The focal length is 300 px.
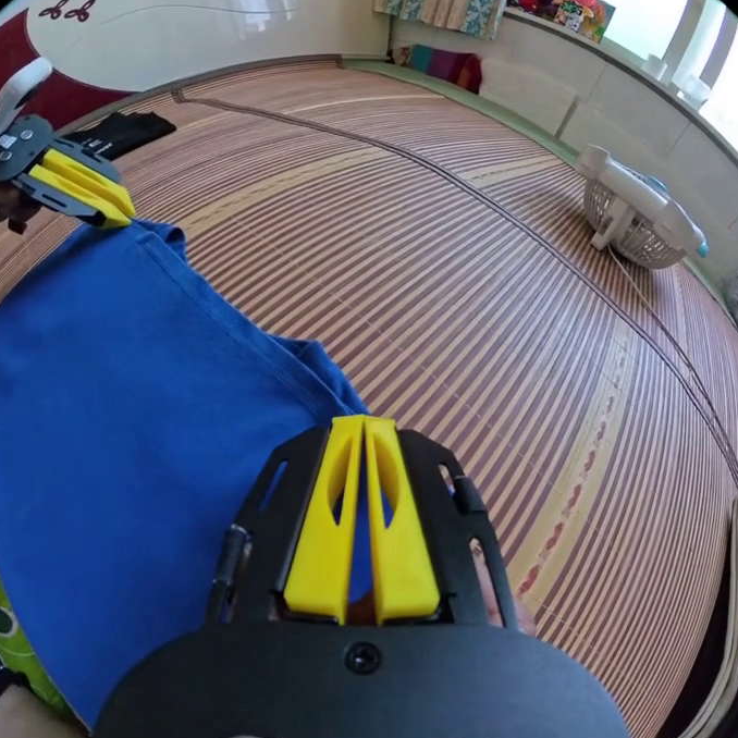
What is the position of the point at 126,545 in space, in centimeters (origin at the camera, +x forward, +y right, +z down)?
(17.7, -20.7, 14.0)

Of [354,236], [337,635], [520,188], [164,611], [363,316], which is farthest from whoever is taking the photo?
[520,188]

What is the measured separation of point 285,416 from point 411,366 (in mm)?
135

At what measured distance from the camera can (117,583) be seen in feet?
0.518

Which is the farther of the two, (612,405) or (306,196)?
(306,196)

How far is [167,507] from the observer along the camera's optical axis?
0.655ft

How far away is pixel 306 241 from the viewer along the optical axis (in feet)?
1.234

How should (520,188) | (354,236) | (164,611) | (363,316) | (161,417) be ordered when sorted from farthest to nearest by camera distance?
(520,188)
(354,236)
(363,316)
(161,417)
(164,611)

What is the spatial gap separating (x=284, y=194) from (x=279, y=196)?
1.0cm

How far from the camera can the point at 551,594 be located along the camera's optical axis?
204mm

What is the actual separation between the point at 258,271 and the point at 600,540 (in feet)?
1.599

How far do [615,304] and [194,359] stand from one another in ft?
2.207

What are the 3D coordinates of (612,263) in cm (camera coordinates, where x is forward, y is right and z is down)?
(57.9, 57.1, -27.3)

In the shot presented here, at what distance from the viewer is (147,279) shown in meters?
0.303

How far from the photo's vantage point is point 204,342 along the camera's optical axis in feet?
0.906

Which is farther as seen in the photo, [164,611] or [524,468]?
[524,468]

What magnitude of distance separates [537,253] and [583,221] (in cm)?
41.4

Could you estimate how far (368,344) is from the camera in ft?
1.026

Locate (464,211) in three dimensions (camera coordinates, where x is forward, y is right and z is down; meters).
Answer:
(0.485, 0.162, -0.275)

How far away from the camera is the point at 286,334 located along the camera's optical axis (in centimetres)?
30.2

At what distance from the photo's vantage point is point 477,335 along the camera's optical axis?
13.52 inches

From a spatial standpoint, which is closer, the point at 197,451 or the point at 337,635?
the point at 337,635
